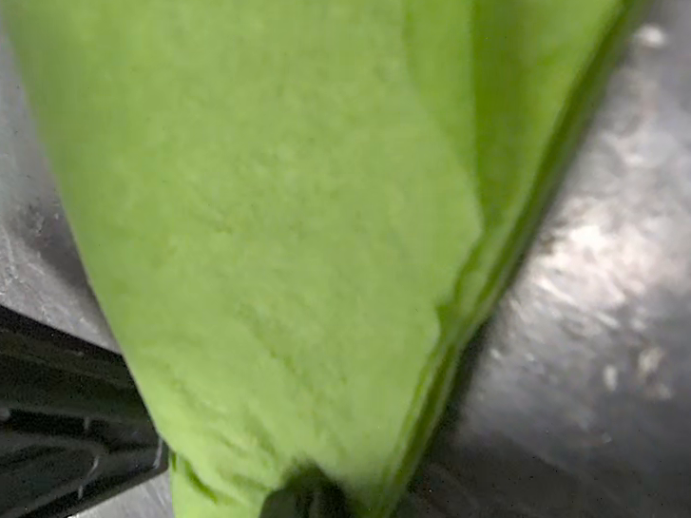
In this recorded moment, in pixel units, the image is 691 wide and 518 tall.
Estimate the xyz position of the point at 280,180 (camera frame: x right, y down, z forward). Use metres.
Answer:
(-0.008, -0.009, 0.074)

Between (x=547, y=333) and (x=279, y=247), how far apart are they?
0.106 ft

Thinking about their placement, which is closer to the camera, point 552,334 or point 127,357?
point 552,334

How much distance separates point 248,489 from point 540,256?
0.06 metres

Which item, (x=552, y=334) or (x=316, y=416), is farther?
(x=316, y=416)

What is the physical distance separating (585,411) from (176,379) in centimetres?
6.6

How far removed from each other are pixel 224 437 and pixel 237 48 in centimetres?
6.1

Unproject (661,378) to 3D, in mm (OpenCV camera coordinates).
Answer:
(29, 10, 62)

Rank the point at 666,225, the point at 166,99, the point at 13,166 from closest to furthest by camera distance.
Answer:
the point at 666,225, the point at 166,99, the point at 13,166

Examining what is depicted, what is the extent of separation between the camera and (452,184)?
0.208ft

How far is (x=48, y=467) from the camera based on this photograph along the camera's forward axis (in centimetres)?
12.1

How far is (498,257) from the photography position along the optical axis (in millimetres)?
66

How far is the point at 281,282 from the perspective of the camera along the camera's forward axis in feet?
0.27

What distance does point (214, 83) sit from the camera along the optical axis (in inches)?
2.82

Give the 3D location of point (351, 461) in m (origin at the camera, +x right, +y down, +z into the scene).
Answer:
(0.000, 0.025, 0.090)

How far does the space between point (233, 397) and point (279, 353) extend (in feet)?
0.05

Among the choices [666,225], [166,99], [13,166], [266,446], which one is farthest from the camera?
[13,166]

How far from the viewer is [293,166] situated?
7.2cm

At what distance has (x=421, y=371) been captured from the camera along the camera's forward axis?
0.08 m

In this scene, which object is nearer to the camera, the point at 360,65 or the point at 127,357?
the point at 360,65

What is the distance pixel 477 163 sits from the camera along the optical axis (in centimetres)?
6.2

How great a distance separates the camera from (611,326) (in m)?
0.06
